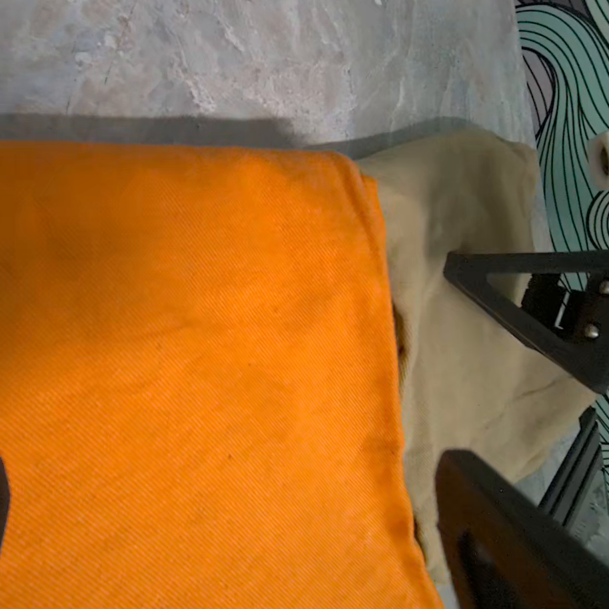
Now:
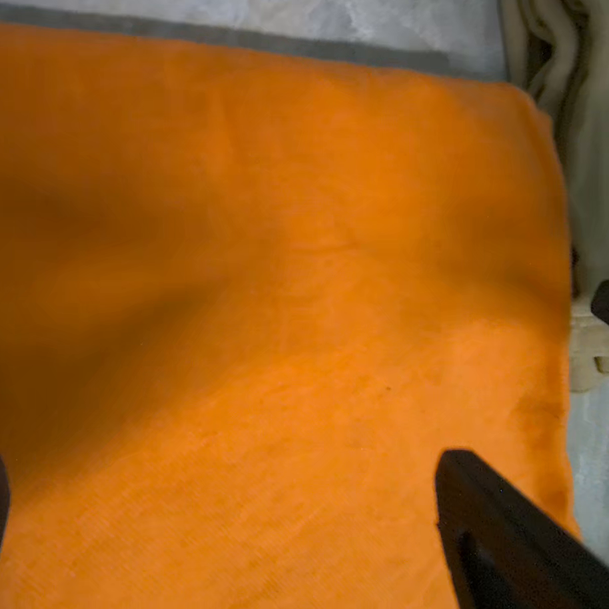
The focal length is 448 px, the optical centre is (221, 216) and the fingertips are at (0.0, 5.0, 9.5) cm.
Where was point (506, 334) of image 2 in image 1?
[347, 381]
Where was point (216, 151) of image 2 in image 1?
[30, 252]
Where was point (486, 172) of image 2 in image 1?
[316, 237]
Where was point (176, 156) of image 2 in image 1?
out of view
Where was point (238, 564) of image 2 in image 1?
out of view
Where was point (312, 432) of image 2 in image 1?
[151, 516]
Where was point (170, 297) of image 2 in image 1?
out of view
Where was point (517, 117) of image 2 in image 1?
[343, 184]
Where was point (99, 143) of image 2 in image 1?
out of view
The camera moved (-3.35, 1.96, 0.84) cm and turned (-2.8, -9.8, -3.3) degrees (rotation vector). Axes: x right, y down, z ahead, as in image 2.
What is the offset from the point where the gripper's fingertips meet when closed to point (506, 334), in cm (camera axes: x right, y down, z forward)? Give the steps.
In image 1: (347, 381)
Lens distortion: small
Corrected for the turn = (347, 381) rotated by (2.8, 9.8, 3.3) degrees = (422, 376)
Shift in x = 422 - 506 = -84 px
Pixels from centre = 422 - 221 = 201 px
Depth = (focal length * move right - pixels from centre * move ahead) / shift = (448 * (-3.35) - 201 * 0.84) / (-84) = (-1500.8 - 168.84) / (-84) = -1669.64 / (-84) = 19.9 cm
Right of the camera ~ 12.7 cm
Down from the camera ~ 4.9 cm
Offset = (right, down, depth) - fingertips = (12.7, 4.9, 19.9) - (0.0, 5.0, 9.5) = (12.7, -0.1, 10.4) cm
Between the fingers? no
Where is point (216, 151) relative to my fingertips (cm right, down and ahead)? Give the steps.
In image 1: (30, 252)
Lens distortion: small
Corrected for the turn = (30, 252) rotated by (2.8, 9.8, 3.3) degrees = (114, 220)
Shift in x = 114 - 216 = -102 px
Pixels from centre = 114 - 221 = -107 px
Depth = (focal length * move right - pixels from centre * move ahead) / shift = (448 * (-3.35) - (-107) * 0.84) / (-102) = (-1500.8 - (-89.88)) / (-102) = -1410.92 / (-102) = 13.8 cm
Right of the camera = (x - centre x) * depth / focal length = (216 - 221) * 13.8 / 448 = -0.2 cm
Down from the camera = (y - centre y) * depth / focal length = (151 - 216) * 13.8 / 448 = -2.0 cm
Offset = (right, down, depth) - fingertips = (-0.2, -2.0, 13.8) - (0.0, 5.0, 9.5) = (-0.2, -7.0, 4.3) cm
Between the fingers? no
